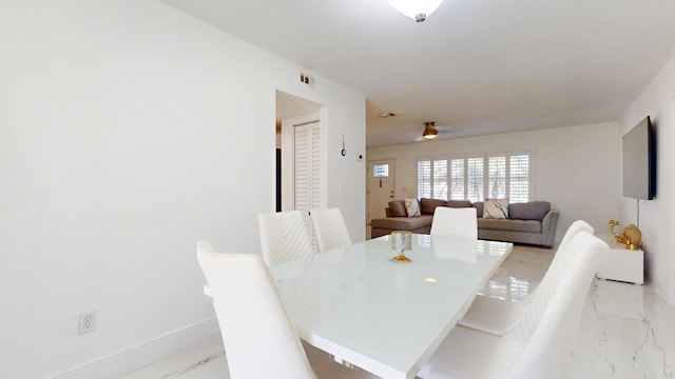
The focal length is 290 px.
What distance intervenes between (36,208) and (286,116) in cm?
254

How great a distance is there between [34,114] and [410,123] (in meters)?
4.85

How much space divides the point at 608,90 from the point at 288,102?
148 inches

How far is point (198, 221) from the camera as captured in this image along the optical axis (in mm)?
2105

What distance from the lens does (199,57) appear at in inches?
83.6

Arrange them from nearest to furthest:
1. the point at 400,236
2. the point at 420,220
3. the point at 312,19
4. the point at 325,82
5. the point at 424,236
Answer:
the point at 400,236 < the point at 312,19 < the point at 424,236 < the point at 325,82 < the point at 420,220

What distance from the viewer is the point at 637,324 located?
2309 millimetres

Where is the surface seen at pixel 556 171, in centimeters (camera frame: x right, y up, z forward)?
(434, 37, 585)

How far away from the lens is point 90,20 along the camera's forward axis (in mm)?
1646

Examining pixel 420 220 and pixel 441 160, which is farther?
pixel 441 160

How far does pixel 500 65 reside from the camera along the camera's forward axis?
9.22 ft

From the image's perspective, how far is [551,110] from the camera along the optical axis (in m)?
4.39

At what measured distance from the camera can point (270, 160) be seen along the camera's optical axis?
2.59m

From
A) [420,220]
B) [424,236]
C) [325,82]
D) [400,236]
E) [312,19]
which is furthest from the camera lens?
[420,220]

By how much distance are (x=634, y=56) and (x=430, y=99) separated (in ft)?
6.18

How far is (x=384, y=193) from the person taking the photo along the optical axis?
834 centimetres

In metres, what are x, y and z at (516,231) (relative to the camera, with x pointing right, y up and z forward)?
(3.33, -0.78, 5.49)

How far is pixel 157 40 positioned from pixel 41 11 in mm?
535

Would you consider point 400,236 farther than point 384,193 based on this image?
No

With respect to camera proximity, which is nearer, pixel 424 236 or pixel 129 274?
pixel 129 274

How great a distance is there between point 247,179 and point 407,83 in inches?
81.6

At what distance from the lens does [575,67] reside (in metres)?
2.83

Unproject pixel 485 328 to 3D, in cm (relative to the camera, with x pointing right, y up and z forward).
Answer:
(66, -62, 130)
